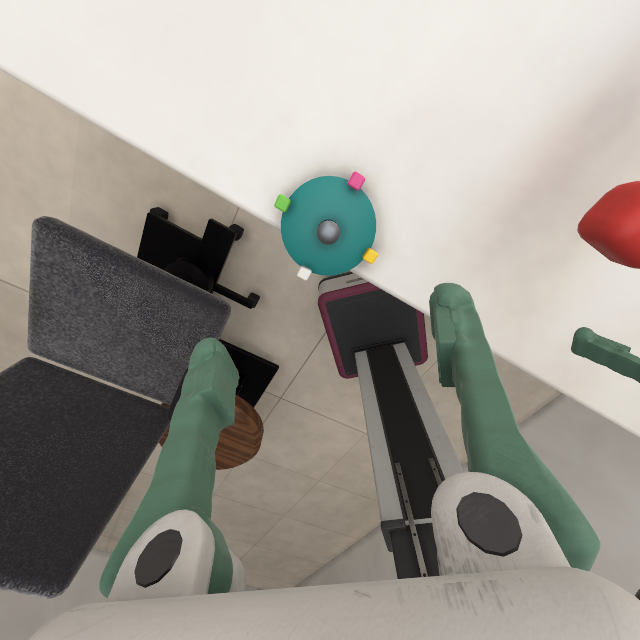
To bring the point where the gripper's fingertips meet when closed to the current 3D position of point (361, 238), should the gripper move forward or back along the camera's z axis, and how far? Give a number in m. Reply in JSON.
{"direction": "forward", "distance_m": 0.198}

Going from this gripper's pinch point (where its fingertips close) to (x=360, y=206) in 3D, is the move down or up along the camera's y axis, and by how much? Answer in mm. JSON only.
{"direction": "up", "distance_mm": 143}

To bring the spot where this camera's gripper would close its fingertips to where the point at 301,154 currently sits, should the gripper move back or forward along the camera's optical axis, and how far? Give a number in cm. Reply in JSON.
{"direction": "forward", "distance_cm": 18.4}

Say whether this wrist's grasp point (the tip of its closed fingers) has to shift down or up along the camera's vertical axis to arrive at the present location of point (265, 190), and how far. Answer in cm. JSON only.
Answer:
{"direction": "up", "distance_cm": 17.3}

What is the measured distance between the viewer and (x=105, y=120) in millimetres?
307

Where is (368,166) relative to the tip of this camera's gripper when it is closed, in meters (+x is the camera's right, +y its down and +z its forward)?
(0.056, -0.194, 0.188)

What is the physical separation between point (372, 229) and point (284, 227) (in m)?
0.110

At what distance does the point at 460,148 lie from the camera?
1.027ft

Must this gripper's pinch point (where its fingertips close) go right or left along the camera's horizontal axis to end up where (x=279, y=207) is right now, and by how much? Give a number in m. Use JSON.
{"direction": "left", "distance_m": 0.051}

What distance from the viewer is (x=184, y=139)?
1.032 ft

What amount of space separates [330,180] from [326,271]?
108 millimetres

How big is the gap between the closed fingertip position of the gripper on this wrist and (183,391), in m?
0.068

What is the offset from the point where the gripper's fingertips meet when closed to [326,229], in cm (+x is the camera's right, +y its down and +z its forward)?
(0.5, -11.5, 18.0)

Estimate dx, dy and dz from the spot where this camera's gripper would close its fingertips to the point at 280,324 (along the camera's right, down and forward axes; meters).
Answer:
(-0.200, 0.014, 1.194)

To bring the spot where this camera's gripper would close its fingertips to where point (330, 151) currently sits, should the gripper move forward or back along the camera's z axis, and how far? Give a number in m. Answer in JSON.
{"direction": "forward", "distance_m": 0.182}

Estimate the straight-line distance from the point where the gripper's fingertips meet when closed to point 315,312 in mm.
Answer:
1158

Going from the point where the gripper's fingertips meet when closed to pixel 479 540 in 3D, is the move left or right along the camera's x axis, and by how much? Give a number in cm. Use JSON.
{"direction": "right", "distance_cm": 2.3}

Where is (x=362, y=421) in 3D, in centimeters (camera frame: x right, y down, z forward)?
(26.3, 62.8, 165.0)

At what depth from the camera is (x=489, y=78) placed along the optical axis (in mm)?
283

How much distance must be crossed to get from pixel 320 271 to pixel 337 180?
110 millimetres
